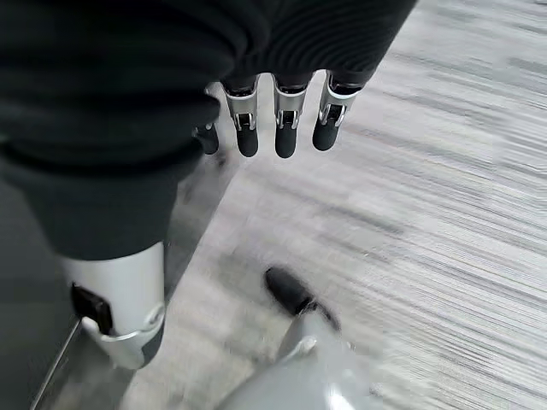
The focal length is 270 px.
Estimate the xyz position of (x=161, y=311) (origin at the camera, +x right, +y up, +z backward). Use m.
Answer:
(-0.034, -0.032, -0.091)

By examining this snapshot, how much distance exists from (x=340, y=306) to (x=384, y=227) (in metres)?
0.207

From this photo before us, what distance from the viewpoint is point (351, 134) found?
0.699 metres

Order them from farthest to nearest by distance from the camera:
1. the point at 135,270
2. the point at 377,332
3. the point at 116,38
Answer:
the point at 377,332 > the point at 135,270 > the point at 116,38

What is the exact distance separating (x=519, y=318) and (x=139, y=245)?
753 millimetres

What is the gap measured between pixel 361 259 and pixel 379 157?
0.262 meters

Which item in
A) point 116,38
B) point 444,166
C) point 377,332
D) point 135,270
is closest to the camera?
point 116,38

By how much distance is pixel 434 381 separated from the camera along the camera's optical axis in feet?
1.735

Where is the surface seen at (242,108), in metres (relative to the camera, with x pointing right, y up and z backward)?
(-0.011, 0.060, -0.148)

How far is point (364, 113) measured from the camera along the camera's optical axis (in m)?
0.712

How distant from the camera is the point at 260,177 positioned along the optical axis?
2.282ft

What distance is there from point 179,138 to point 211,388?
641 mm

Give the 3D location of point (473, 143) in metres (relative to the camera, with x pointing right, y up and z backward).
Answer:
(0.514, 0.179, -0.654)

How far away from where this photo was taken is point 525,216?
59.1 centimetres

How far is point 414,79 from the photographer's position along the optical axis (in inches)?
28.49

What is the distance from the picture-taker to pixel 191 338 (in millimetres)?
602

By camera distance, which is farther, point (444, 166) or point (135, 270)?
point (444, 166)

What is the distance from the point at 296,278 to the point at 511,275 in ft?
1.474

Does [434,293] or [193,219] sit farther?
[193,219]

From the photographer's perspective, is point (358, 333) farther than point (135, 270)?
Yes

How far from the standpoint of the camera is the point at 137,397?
0.580 metres

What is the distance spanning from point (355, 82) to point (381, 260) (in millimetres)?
575

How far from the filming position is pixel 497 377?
1.696 feet
